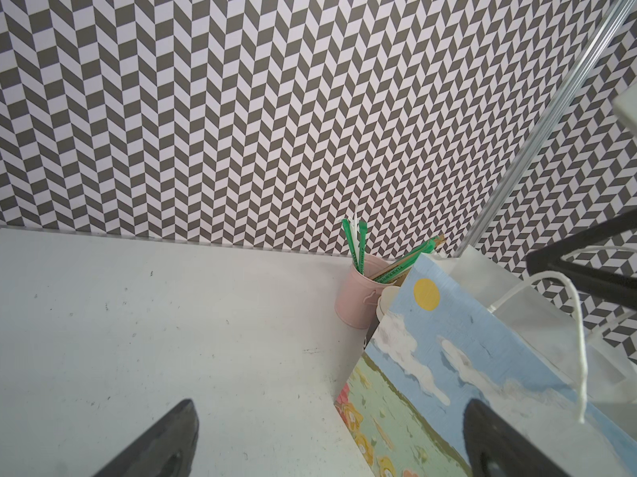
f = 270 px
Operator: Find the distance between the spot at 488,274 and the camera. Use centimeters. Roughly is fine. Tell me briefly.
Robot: From where the picture was taken, the spot at 488,274 is about 31cm away.
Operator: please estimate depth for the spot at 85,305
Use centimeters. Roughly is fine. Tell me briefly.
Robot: From the lens, the spot at 85,305 is about 41cm away.
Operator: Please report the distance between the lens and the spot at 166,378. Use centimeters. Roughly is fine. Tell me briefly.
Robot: The distance between the lens and the spot at 166,378 is 35cm.
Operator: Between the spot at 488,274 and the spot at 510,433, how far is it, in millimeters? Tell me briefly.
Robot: Taking depth into account, the spot at 510,433 and the spot at 488,274 are 281mm apart.
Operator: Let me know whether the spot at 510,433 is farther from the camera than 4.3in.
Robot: No
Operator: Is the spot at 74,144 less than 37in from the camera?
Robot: Yes
